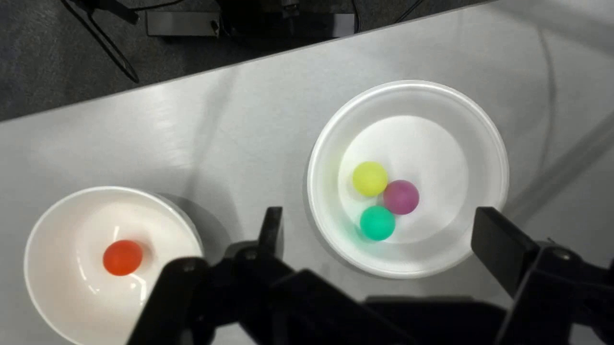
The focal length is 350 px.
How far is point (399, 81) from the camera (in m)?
0.38
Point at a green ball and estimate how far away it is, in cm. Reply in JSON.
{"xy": [378, 223], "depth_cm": 38.4}
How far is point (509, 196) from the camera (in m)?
0.42
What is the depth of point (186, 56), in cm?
109.9
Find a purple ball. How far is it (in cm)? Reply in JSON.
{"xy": [401, 197], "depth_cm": 38.4}
